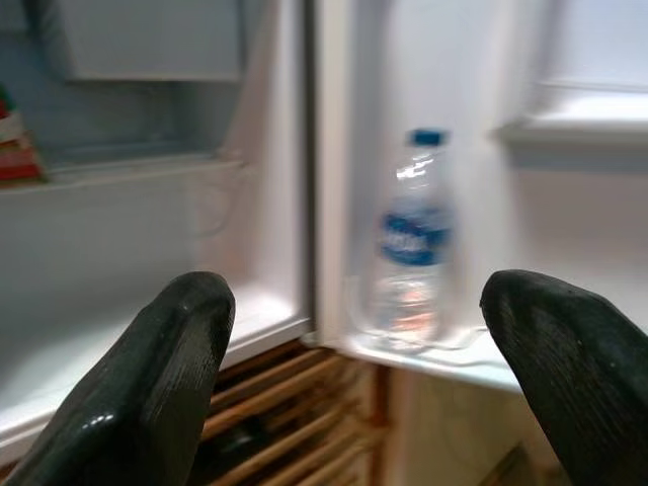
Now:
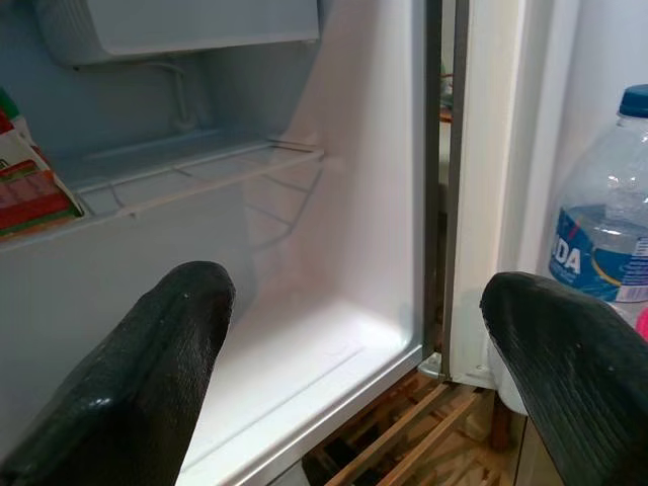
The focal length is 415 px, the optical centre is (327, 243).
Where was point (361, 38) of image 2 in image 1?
[264, 82]
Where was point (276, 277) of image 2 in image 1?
[210, 262]
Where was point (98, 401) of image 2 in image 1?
on the gripper
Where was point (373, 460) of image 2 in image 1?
[243, 392]
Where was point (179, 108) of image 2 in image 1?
[151, 123]
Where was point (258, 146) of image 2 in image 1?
[202, 155]
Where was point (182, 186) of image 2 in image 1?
[130, 175]
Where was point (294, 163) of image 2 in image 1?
[225, 170]
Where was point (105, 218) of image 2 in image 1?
[64, 187]
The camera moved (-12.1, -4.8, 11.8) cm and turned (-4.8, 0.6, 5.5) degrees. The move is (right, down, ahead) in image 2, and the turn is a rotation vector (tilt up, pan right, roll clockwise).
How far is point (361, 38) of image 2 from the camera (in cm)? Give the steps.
Match in image 1: (264, 82)
Lens distortion: small
Corrected for the turn = (264, 82) rotated by (4.8, -0.6, -5.5) degrees = (240, 48)
Disparity in x = 240 - 361 = -121 px
Pixels from centre = 240 - 327 = -87 px
Depth = (focal length * move right - pixels from centre * move ahead) / disparity = (415 * (-12.1) - (-87) * 11.8) / (-121) = (-5021.5 - (-1026.6)) / (-121) = -3994.9 / (-121) = 33.0 cm
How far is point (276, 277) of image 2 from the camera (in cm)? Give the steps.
Match in image 1: (210, 262)
Lens distortion: small
Corrected for the turn = (210, 262) rotated by (4.8, -0.6, -5.5) degrees = (206, 239)
Disparity in x = 206 - 276 = -70 px
Pixels from centre = 206 - 327 = -121 px
Depth = (focal length * move right - pixels from centre * move ahead) / disparity = (415 * (-12.1) - (-121) * 11.8) / (-70) = (-5021.5 - (-1427.8)) / (-70) = -3593.7 / (-70) = 51.3 cm
